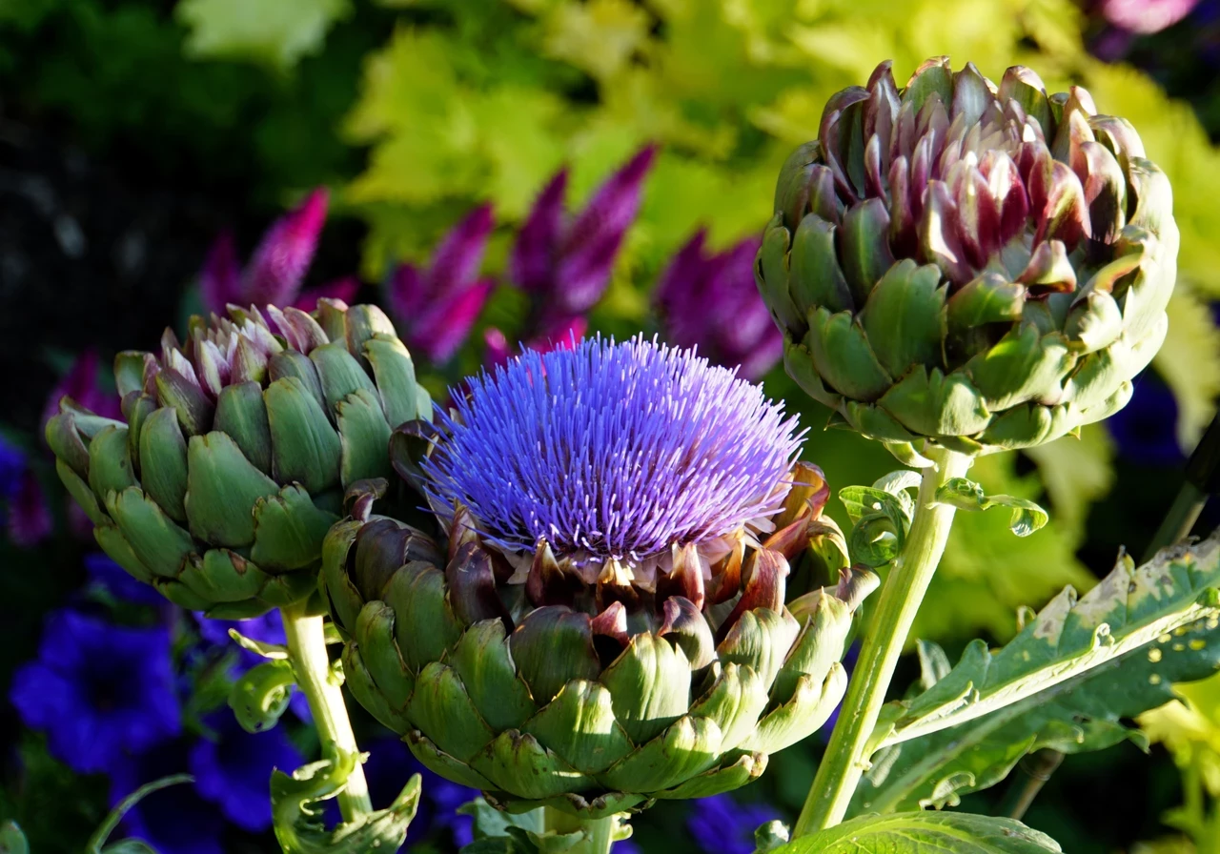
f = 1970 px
direct distance the artichoke flower base @ (968,259)–the small green leaflet @ (985,501) - 5 centimeters.
estimated depth of the spiky purple floret - 41 centimeters.
the small green leaflet @ (985,501) z distance from camera - 38 centimeters.
the point at (1101,183) observed depth - 37 centimeters.
the thick green stem @ (881,650) depth from viewpoint - 41 centimeters.
